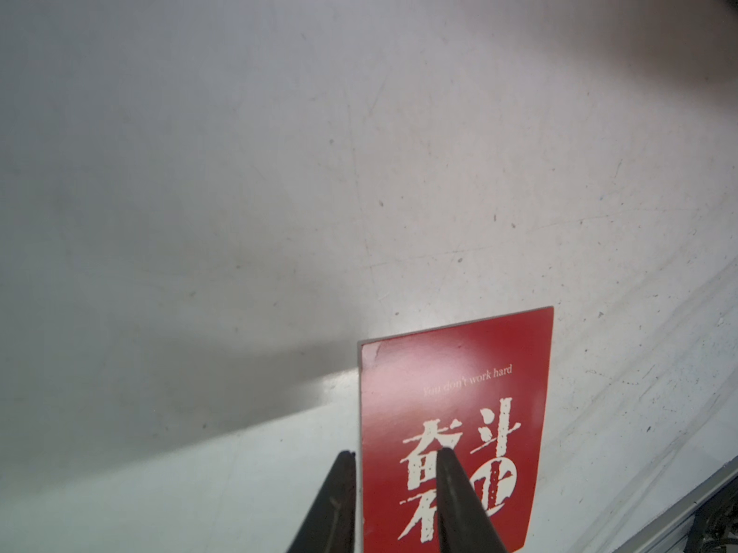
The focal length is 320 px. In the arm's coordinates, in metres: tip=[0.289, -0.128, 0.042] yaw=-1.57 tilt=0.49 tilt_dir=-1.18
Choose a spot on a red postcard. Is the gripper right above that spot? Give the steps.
Red postcard: pixel (454, 384)
Going straight down, the gripper lands at: (355, 407)
Gap right in the image ≈ 0.045 m
Gap up in the image ≈ -0.003 m
Image right, in the arm's axes = (cos(yaw), sin(yaw)) = (cos(-1.57), sin(-1.57)) = (0.001, -1.000)
Image up, in the arm's axes = (-sin(yaw), cos(yaw)) = (1.000, 0.001)
Move = gap right × image right + gap up × image up = 0.045 × (0.001, -1.000) + (-0.003) × (1.000, 0.001) = (-0.003, -0.045) m
Goal = tip + move = (0.289, -0.128) + (-0.003, -0.045) = (0.286, -0.173) m
Length of the move = √((-0.003)² + (-0.045)²) = 0.045 m
Lined up (within 0.02 m)? 0.045 ≥ 0.02, so no
